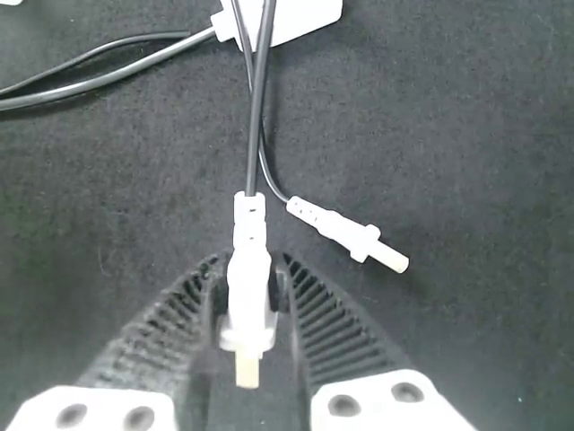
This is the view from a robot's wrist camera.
the white plug at pixel (249, 297) depth (from camera) (m) ... 0.12
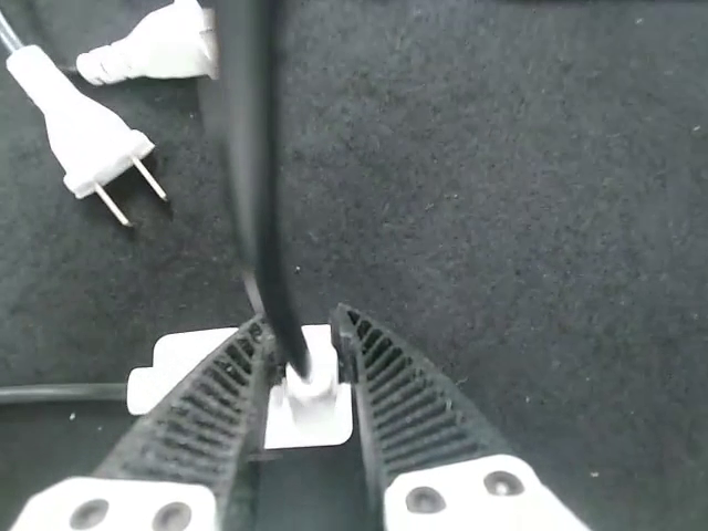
point (468, 446) depth (from camera) (m) ... 0.09
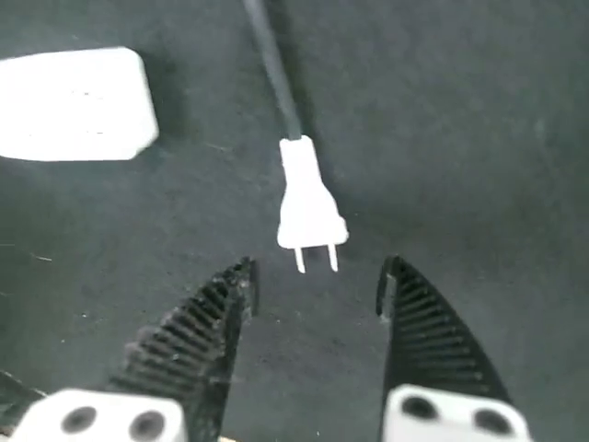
point (557, 159) depth (from camera) (m) ... 0.14
